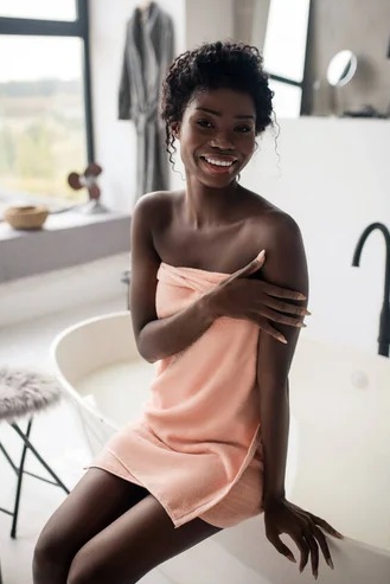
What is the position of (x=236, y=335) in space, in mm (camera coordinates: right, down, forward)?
(79, 84, 1281)

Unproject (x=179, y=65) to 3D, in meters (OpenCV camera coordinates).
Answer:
(-0.03, -0.44, 1.29)

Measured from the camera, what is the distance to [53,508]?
208cm

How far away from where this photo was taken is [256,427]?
4.37 feet

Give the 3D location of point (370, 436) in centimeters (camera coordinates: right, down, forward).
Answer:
(57, 47, 218)

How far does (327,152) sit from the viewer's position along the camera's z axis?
303cm

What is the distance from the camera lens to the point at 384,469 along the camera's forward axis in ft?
6.79

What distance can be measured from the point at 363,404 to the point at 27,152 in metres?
2.80

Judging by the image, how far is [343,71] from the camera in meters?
3.16

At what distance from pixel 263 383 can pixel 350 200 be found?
1.90m

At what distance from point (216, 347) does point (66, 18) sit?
3.50 m

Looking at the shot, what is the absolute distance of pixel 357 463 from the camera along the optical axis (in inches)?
82.7

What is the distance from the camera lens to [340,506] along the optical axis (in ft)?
6.32

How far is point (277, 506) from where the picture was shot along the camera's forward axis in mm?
1266

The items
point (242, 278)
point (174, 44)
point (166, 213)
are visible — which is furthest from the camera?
point (174, 44)

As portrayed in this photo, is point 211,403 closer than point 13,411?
Yes

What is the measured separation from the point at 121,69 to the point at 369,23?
1491 millimetres

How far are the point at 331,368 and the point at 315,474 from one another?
0.36 metres

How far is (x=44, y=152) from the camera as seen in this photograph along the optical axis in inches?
166

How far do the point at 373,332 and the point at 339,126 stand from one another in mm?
946

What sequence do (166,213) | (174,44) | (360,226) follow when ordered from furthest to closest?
(174,44) → (360,226) → (166,213)

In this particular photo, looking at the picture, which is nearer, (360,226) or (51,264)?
(360,226)

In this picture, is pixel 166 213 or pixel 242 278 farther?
pixel 166 213
